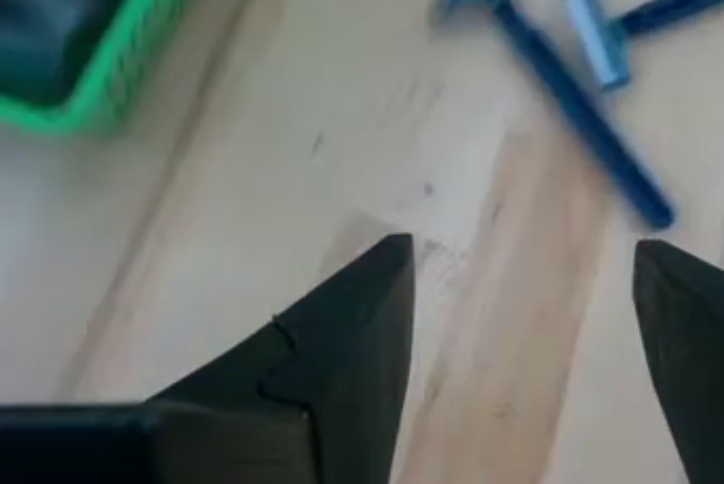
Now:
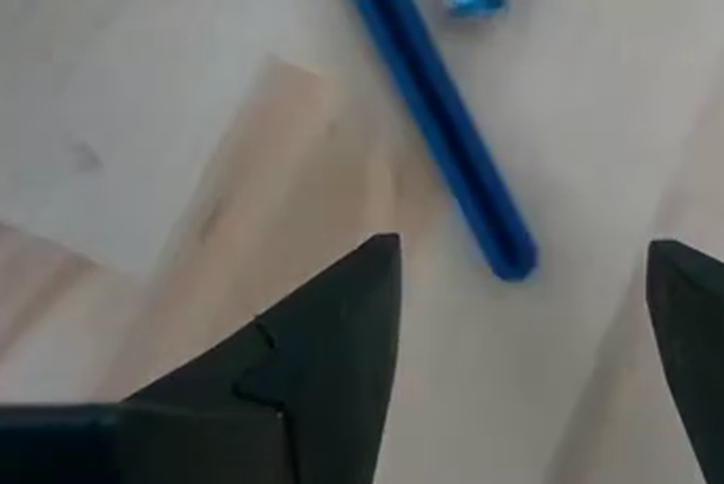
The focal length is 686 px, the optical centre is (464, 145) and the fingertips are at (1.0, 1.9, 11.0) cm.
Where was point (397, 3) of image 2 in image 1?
[576, 85]
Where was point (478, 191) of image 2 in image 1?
[636, 177]
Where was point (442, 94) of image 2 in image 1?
[605, 128]
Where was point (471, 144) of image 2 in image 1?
[628, 153]
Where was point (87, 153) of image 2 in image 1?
[425, 186]
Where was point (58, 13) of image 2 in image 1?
[399, 117]
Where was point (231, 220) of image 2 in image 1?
[505, 213]
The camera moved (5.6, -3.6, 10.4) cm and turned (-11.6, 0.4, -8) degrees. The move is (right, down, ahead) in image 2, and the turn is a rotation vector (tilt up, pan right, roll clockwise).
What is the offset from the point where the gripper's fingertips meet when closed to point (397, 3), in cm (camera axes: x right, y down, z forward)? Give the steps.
Same point in image 1: (576, 85)
Lens distortion: small
Corrected for the turn = (576, 85) rotated by (11.6, -0.4, 8) degrees = (593, -42)
Disparity in x = 593 - 397 = 196 px
Pixels from centre = 593 - 464 = 129 px
Depth = (focal length · move right - pixels from centre · move ahead) / disparity = (686 · 5.6 - 129 · 10.4) / 196 = (3841.6 - 1341.6) / 196 = 2500 / 196 = 12.8 cm
Right of the camera = (x - centre x) · depth / focal length = (397 - 464) · 12.8 / 686 = -1.3 cm
Down from the camera = (y - centre y) · depth / focal length = (3 - 145) · 12.8 / 686 = -2.6 cm
From the fingertips = (right, down, depth) - fingertips = (-1.3, -2.6, 12.8) - (1.0, 1.9, 11.0) = (-2.3, -4.5, 1.8) cm
Is that point where the fingertips would close? no
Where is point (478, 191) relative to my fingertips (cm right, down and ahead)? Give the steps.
Same point in image 1: (636, 177)
Lens distortion: small
Corrected for the turn = (636, 177) rotated by (11.6, -0.4, 8) degrees = (636, 61)
Disparity in x = 636 - 478 = 158 px
Pixels from centre = 636 - 464 = 172 px
Depth = (focal length · move right - pixels from centre · move ahead) / disparity = (686 · 5.6 - 172 · 10.4) / 158 = (3841.6 - 1788.8) / 158 = 2052.8 / 158 = 13.0 cm
Right of the camera = (x - centre x) · depth / focal length = (478 - 464) · 13.0 / 686 = 0.3 cm
Down from the camera = (y - centre y) · depth / focal length = (191 - 145) · 13.0 / 686 = 0.9 cm
From the fingertips = (right, down, depth) - fingertips = (0.3, 0.9, 13.0) - (1.0, 1.9, 11.0) = (-0.7, -1.0, 2.0) cm
Is that point where the fingertips would close? no
